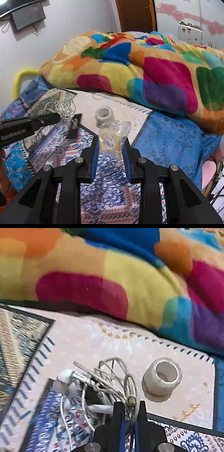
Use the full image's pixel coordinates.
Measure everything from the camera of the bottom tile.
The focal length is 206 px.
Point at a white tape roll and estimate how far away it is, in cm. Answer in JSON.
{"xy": [161, 378], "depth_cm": 22.0}
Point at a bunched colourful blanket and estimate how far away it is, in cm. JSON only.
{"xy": [130, 267], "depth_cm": 28.8}
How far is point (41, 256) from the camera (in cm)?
24.8
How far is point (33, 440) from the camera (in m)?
0.164
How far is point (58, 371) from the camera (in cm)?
20.9
